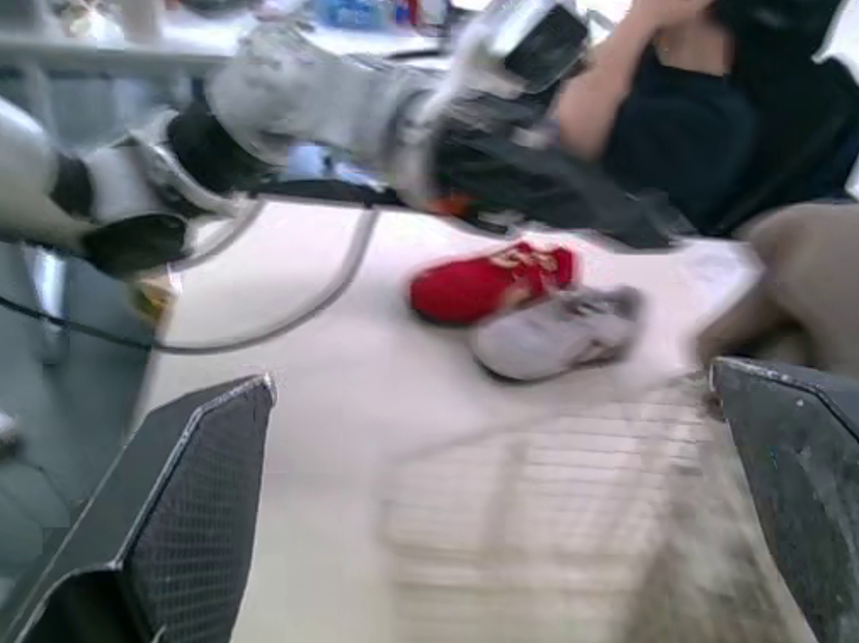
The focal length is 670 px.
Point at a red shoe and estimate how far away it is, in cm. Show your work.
Pixel: (463, 291)
Edges: (412, 306), (575, 261)
Size in the image = √((575 − 412)² + (306 − 261)²) = 169 px
Actual size ≈ 16.4 cm
Distance from the camera = focal length × actual size ÷ size in the image = 670 × 16.4 ÷ 169 = 65.0 cm
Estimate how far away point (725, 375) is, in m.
0.099
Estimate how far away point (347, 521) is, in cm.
44.5
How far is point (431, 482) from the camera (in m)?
0.482
